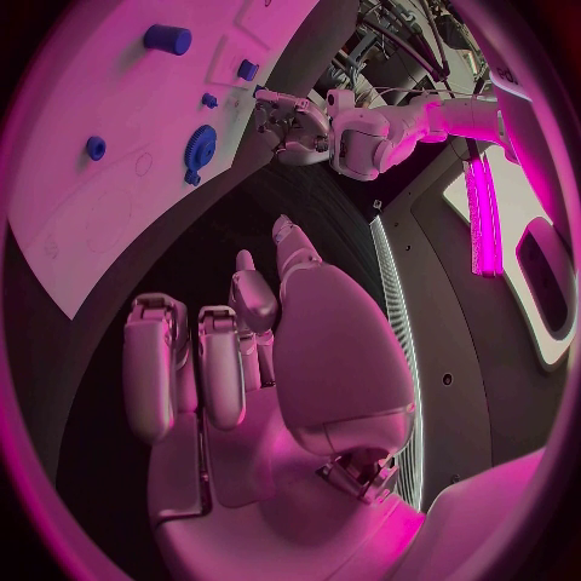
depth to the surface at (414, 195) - 186.4 centimetres
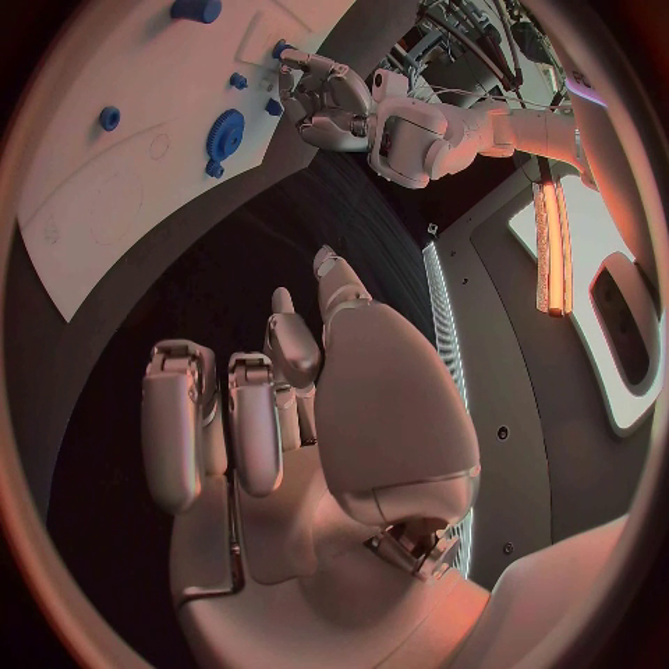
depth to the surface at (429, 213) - 233.9 centimetres
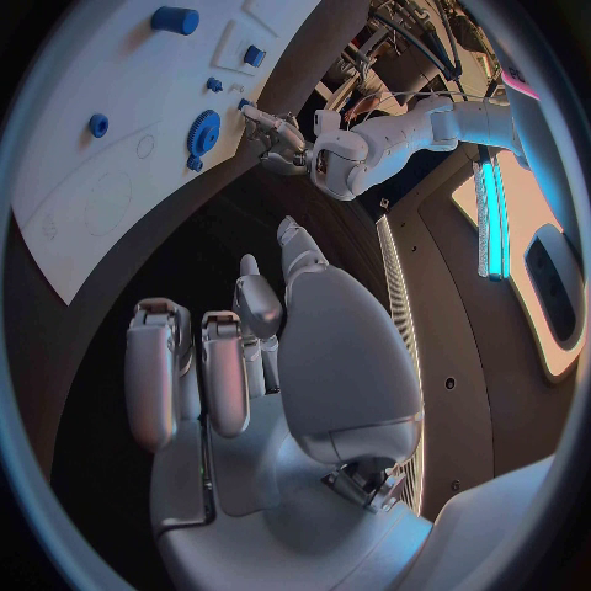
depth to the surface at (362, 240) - 173.8 centimetres
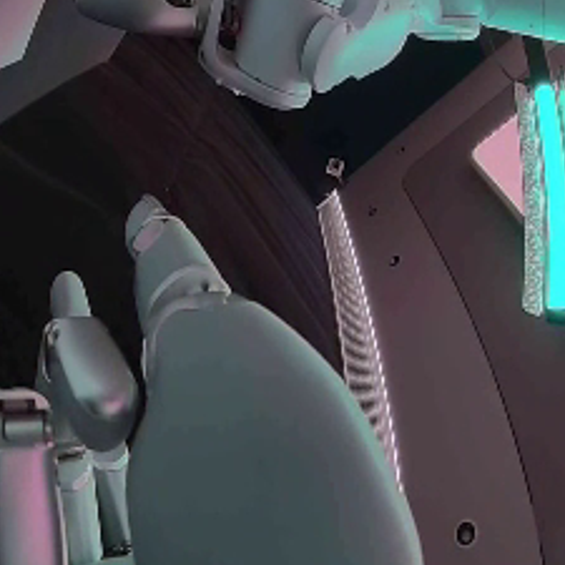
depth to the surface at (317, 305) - 195.0 centimetres
